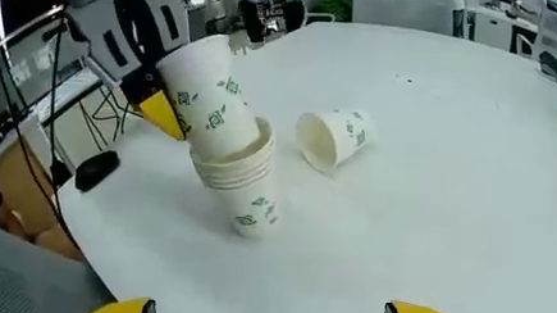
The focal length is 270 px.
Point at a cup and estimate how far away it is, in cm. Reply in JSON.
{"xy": [330, 136], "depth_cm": 29.8}
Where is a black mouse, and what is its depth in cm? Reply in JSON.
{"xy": [100, 166], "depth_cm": 41.7}
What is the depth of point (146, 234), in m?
0.300
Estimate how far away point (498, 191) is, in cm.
24.3
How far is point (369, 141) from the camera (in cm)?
33.8
